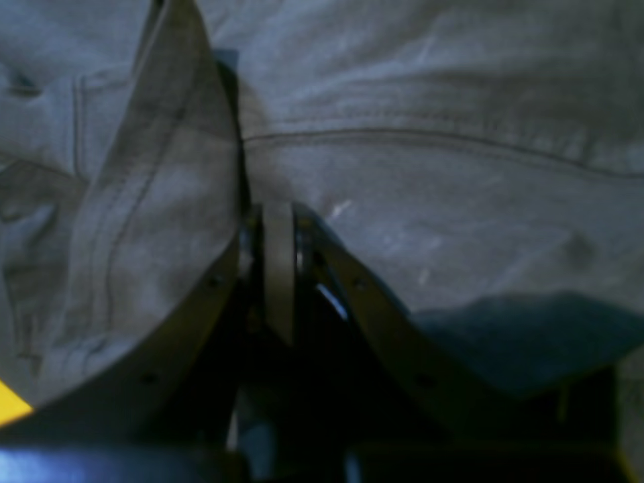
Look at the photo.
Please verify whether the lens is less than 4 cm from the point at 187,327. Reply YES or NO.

NO

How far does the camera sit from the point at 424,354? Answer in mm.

The point at 424,354 sits about 66 mm away.

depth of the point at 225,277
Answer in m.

Maybe 0.082 m.

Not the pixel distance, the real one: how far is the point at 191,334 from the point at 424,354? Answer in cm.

Estimated: 4.1 cm.

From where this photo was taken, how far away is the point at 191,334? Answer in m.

It's about 0.065 m away.

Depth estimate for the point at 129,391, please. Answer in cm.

It's roughly 5.2 cm from the lens.

